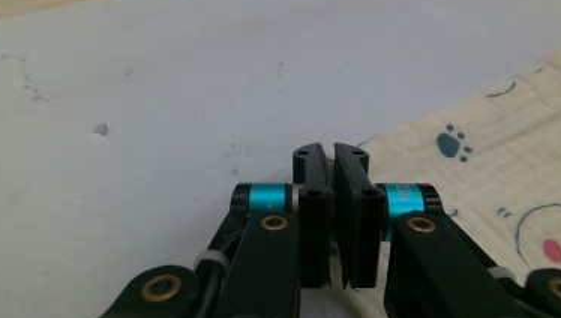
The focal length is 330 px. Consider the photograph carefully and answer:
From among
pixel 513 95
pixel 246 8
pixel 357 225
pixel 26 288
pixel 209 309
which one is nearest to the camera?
pixel 209 309

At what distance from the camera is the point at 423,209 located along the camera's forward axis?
3.06 inches

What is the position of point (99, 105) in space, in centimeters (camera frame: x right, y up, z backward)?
(-7.9, 2.3, -14.5)

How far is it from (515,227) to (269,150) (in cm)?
9.9

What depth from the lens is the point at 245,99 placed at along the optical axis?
5.84 inches

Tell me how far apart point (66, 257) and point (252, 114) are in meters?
0.085

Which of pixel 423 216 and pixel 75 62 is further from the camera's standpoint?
pixel 75 62

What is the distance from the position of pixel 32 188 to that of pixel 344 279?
0.117 metres

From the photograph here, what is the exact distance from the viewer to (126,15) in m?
0.178

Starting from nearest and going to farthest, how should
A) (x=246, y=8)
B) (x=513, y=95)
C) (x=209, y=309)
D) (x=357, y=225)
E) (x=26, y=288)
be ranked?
(x=209, y=309), (x=357, y=225), (x=26, y=288), (x=513, y=95), (x=246, y=8)

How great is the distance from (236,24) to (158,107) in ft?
0.214

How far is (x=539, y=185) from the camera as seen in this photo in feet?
0.419

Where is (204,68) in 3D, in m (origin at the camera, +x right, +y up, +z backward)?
(-0.036, 0.044, -0.158)

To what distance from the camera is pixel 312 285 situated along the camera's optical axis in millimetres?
81

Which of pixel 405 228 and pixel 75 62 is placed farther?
pixel 75 62

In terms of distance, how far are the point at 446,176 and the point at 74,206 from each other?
143mm

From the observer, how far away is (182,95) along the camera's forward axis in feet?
0.489

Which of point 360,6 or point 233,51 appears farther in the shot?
point 360,6

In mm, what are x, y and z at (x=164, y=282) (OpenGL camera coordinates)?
(-20, -21, -57)

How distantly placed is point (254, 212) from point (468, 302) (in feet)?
0.164

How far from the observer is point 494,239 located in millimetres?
116

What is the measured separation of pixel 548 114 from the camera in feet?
0.483

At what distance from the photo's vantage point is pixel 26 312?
10.3 cm
